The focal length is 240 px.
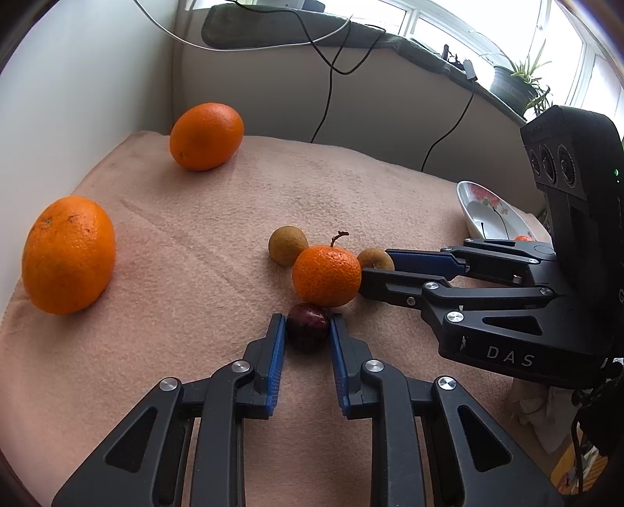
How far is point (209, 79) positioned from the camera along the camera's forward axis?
0.287 metres

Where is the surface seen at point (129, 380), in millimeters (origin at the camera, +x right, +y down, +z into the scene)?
(-87, 59, 81)

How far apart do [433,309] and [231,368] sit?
0.085 meters

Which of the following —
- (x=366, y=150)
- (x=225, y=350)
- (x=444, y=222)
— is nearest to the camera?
(x=225, y=350)

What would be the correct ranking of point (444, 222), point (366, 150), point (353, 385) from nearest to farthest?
point (353, 385) < point (444, 222) < point (366, 150)

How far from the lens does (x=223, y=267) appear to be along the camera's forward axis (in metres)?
0.136

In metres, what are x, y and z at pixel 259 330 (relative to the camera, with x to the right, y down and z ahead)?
(-0.024, 0.036, 0.118)

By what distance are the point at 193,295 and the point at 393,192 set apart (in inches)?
8.37

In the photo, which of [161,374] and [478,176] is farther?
[478,176]

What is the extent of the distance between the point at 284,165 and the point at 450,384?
8.75 inches

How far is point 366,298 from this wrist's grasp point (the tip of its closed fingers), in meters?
0.037

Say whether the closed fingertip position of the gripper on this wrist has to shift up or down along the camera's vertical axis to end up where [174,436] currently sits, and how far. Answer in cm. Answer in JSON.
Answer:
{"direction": "down", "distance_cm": 1.6}

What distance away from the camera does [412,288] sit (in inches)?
4.48

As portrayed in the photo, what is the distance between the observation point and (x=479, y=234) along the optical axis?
0.571 feet

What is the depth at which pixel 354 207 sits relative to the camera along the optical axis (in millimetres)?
200

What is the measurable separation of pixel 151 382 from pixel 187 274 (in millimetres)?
65

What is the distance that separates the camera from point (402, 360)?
12.1 cm

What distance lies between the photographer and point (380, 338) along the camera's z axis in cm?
13.0

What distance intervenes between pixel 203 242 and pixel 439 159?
490 mm

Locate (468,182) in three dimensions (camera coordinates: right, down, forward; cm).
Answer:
(20.6, -9.9, 24.6)

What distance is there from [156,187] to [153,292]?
0.105 metres

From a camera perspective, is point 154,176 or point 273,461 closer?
point 273,461

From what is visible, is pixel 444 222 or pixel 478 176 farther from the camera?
pixel 478 176

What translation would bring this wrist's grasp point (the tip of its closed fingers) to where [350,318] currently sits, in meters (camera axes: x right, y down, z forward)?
(0.025, -0.001, 0.004)

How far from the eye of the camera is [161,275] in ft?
0.406

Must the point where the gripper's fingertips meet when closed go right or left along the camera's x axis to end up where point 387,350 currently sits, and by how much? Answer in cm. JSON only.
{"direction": "right", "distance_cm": 4.6}

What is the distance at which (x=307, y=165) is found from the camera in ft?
0.758
